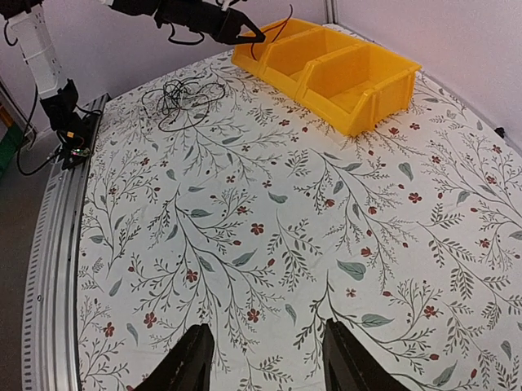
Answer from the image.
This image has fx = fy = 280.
(1) What is the forward (approach-axis) distance from the jaw tips to the metal rail located at column 50, row 345?
Solution: 93mm.
(2) In this picture, the metal rail located at column 50, row 345 is left of the gripper or right?
Solution: Left.
(3) What's the image-vertical offset of the metal rail located at column 50, row 345 from the gripper's line in the wrist camera?
Solution: Down by 220mm.
